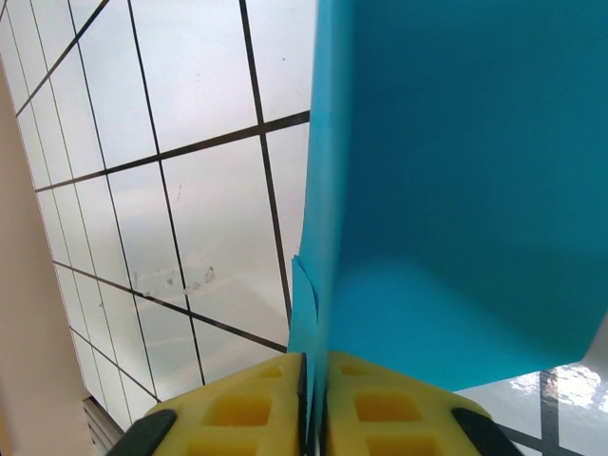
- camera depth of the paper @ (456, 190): 9.7cm.
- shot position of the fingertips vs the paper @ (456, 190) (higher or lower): Lower.
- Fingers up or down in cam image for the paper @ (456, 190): Up.
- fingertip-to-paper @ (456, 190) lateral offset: 3.8cm to the right.
